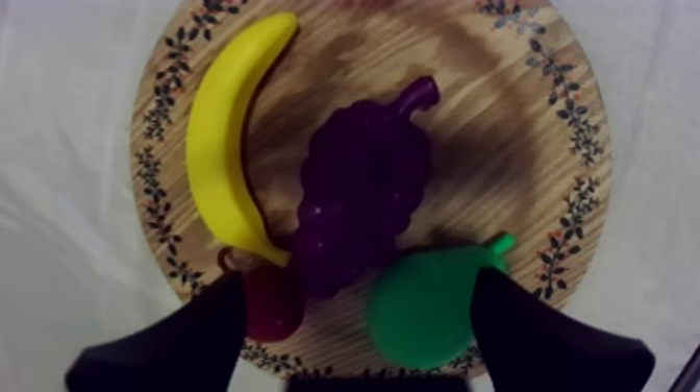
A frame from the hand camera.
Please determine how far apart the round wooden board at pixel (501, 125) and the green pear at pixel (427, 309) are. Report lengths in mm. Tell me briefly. Approximately 115 millimetres.
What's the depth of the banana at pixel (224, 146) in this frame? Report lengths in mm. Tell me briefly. Estimated at 228 millimetres.
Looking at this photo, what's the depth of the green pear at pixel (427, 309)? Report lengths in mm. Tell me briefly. Depth: 201 millimetres.
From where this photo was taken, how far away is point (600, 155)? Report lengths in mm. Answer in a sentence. It's 208 millimetres away.
